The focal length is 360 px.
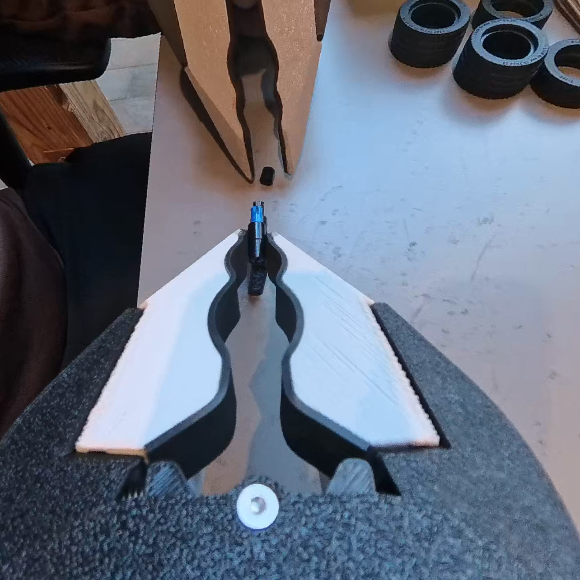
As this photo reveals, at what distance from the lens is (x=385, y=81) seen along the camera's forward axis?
0.775ft

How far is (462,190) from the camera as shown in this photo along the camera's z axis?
0.205m

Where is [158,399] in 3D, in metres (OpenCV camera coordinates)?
(-0.026, 0.021, 0.070)

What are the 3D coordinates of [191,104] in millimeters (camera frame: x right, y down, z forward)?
(-68, -126, 234)

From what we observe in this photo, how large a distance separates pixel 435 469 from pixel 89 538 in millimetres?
53

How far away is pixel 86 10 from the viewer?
251 mm

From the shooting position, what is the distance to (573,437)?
161 millimetres

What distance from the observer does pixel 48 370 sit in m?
0.243

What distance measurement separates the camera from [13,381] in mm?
217

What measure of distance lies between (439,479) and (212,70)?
7.47 inches

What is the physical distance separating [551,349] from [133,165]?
34.4 cm

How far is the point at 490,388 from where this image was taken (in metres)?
0.168

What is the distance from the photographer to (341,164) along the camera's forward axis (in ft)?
0.700

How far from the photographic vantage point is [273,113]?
0.229 meters

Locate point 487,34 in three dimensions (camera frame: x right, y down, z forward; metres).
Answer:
(0.116, -0.155, 0.222)
